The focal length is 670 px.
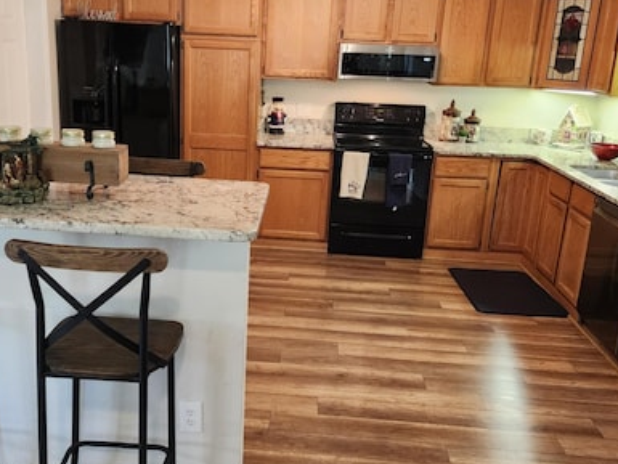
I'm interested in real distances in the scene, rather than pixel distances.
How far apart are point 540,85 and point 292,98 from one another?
196cm

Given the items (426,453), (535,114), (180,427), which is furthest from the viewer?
(535,114)

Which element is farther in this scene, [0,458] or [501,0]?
[501,0]

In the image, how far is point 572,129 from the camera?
5441mm

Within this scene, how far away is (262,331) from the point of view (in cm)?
387

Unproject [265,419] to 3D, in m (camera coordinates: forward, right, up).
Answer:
(2.99, -0.20, -0.84)

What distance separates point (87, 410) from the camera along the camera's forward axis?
2339 mm

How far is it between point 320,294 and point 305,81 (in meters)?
2.00

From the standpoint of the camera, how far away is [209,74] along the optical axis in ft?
16.4

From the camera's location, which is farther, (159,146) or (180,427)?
(159,146)

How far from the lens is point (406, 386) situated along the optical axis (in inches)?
133

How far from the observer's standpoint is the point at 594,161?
196 inches

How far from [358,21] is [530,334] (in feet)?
8.67

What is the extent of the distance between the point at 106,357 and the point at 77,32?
11.2 feet

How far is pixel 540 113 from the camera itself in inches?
223

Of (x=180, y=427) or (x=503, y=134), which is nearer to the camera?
(x=180, y=427)

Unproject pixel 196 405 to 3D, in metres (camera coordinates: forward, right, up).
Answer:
(2.32, -0.39, -0.61)

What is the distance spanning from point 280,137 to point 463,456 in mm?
3206

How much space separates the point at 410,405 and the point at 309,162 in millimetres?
2466

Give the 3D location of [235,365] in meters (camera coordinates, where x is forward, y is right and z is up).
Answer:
(2.29, -0.25, -0.46)

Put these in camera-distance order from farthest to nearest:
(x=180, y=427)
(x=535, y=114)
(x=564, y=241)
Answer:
1. (x=535, y=114)
2. (x=564, y=241)
3. (x=180, y=427)

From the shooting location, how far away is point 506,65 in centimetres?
523

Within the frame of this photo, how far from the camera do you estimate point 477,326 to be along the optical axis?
4.16 meters
